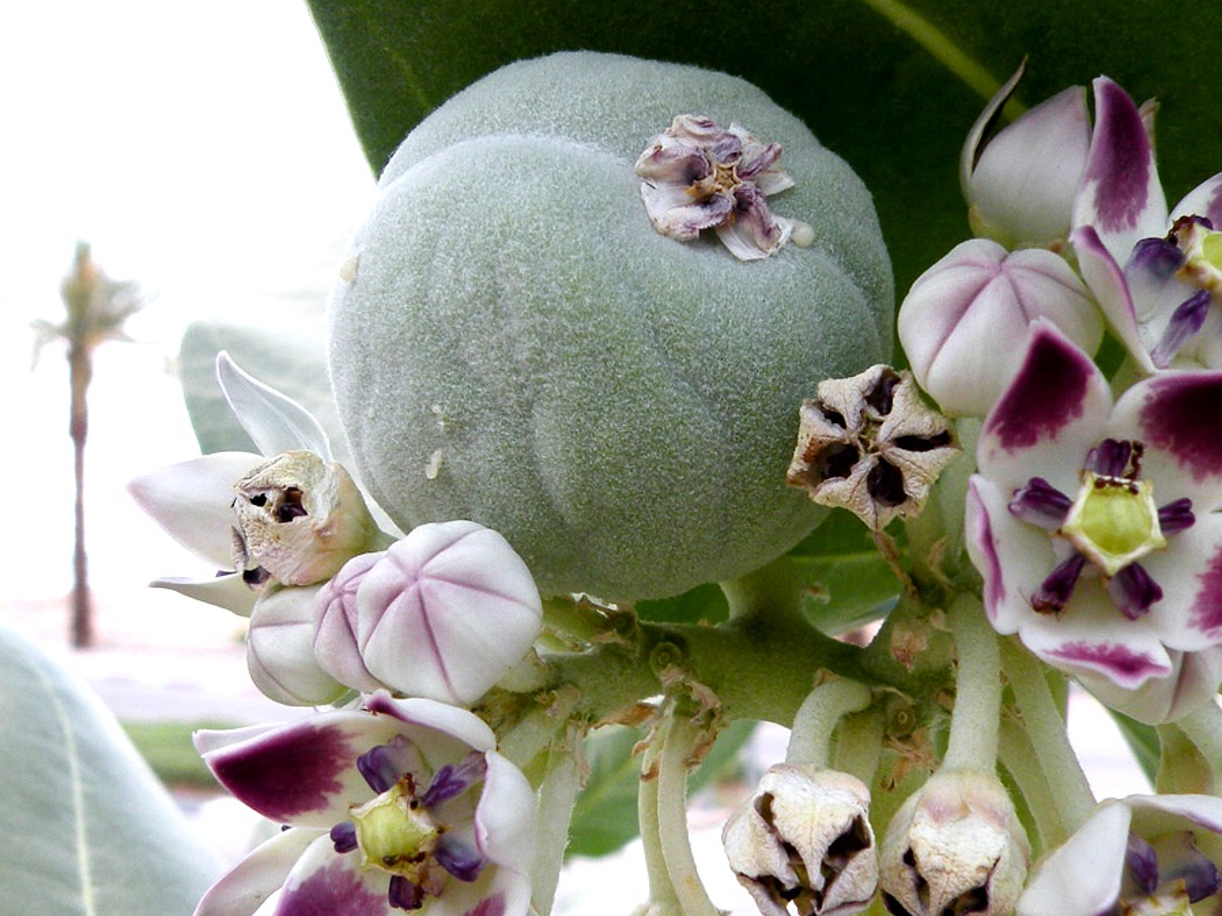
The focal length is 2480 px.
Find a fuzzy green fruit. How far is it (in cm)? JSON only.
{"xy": [598, 330], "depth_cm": 25.2}
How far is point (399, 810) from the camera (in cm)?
25.0
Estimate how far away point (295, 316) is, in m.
0.430
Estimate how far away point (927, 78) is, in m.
0.286
